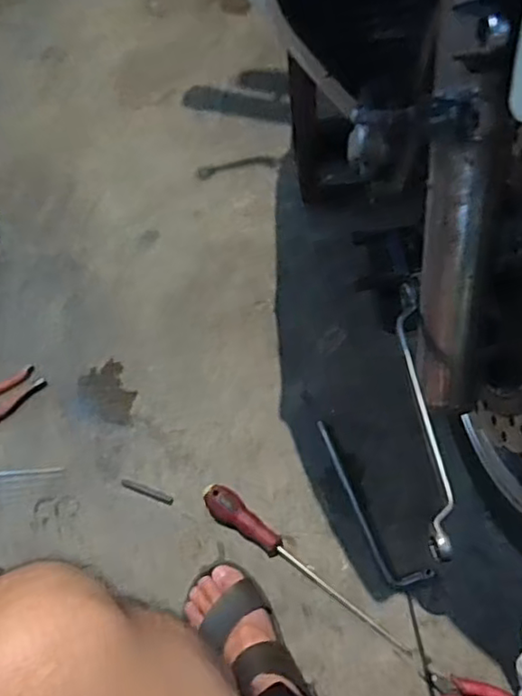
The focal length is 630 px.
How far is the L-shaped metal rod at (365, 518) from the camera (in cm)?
80.9
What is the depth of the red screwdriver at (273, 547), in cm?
76.3
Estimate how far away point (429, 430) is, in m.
0.387
